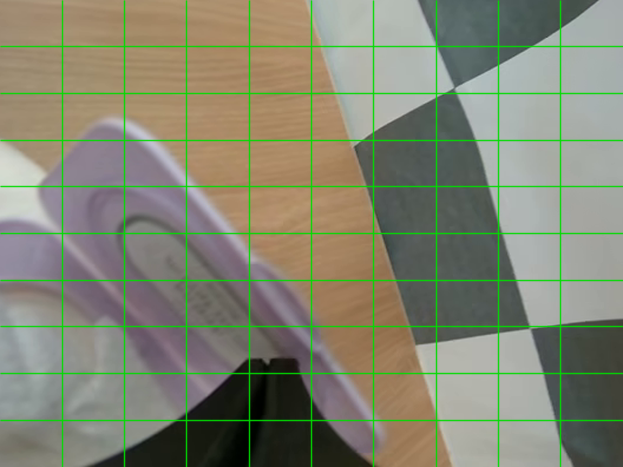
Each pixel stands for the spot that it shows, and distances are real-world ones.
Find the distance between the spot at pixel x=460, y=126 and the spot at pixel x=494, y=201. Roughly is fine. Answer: ~0.05 m
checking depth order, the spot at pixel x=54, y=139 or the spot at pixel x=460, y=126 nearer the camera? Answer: the spot at pixel x=54, y=139
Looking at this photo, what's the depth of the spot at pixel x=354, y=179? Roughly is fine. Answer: ~0.34 m
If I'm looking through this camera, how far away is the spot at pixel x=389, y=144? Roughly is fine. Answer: ~0.33 m
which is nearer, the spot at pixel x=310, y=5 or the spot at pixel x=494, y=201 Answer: the spot at pixel x=494, y=201
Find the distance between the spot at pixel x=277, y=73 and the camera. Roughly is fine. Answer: ~0.32 m
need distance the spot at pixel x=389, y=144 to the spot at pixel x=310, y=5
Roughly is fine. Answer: ~0.14 m
